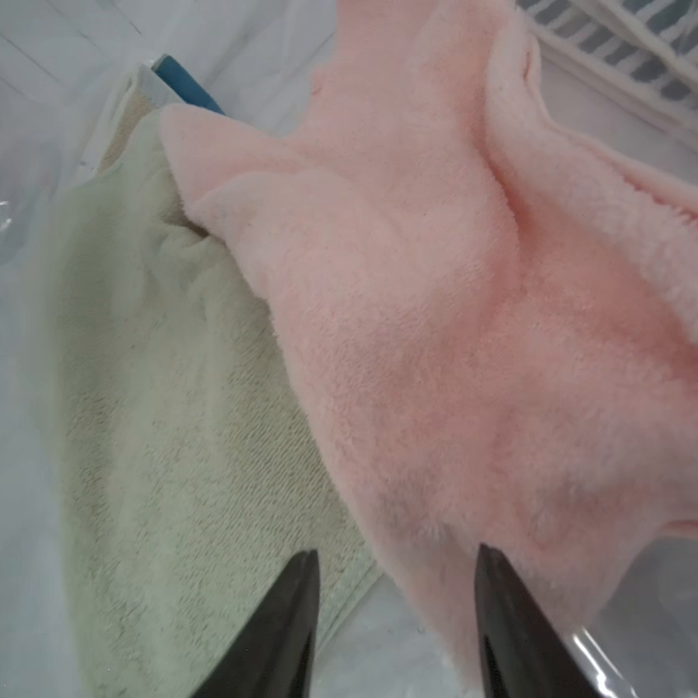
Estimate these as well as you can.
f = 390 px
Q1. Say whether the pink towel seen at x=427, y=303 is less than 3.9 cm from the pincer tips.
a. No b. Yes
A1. a

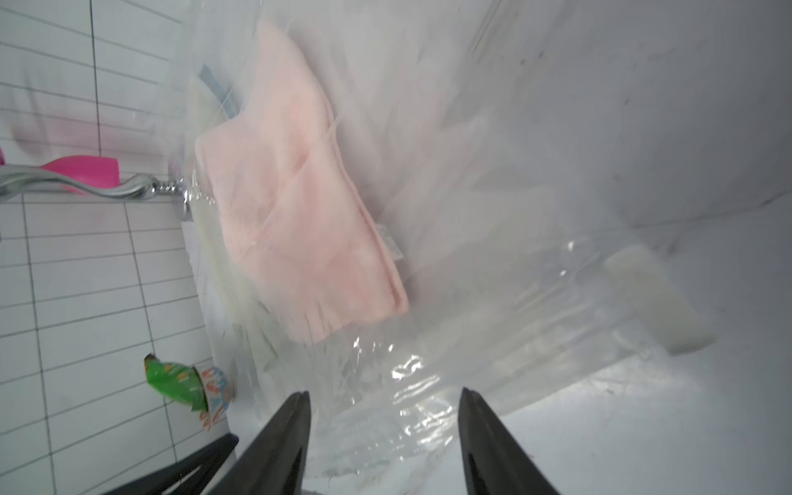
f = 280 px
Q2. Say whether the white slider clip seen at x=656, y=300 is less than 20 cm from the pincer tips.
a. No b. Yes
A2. b

